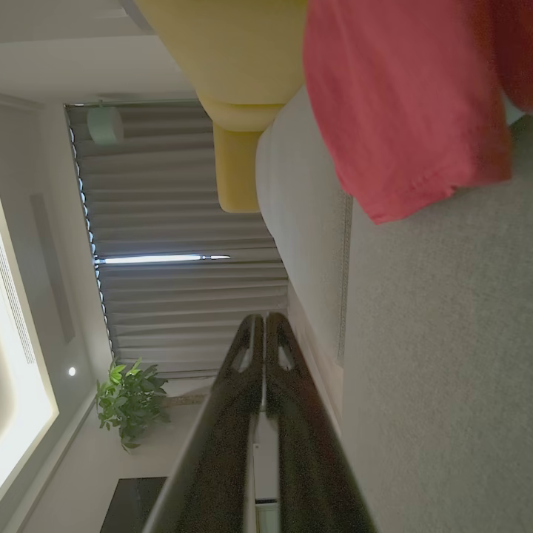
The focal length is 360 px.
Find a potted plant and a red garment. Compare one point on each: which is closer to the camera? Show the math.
Potted plant: at (130, 409), depth: about 332.3 cm
Red garment: at (413, 61), depth: about 13.4 cm
Depths: 13.4 < 332.3
Closer: red garment
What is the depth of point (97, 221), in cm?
362.3
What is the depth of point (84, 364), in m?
4.055
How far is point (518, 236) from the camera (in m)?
0.144
